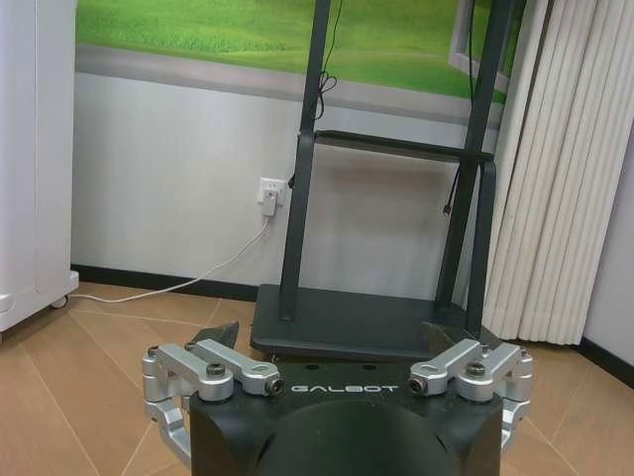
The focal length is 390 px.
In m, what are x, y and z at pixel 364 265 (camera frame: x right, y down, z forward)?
(0.183, 0.084, 1.370)

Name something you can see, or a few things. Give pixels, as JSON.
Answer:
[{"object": "power cord", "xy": [189, 283]}]

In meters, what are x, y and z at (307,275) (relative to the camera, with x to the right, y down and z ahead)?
(-0.016, 0.118, 1.364)

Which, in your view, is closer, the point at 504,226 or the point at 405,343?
the point at 405,343

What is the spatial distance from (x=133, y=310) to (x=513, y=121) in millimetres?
1284

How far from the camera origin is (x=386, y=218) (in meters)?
1.34

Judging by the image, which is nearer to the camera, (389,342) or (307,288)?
(389,342)

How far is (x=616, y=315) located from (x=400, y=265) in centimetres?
67.3

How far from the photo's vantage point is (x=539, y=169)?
1.18 m

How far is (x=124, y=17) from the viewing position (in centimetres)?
118.9

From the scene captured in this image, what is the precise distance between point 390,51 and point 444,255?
26.92 inches

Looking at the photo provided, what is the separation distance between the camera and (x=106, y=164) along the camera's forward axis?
127.2cm

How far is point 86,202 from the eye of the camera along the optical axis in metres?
1.29

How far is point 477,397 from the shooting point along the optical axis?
137 mm

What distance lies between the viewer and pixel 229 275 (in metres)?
1.36

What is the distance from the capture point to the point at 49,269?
0.98 m

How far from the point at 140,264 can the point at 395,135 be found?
0.98 metres

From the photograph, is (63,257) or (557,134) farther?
(557,134)
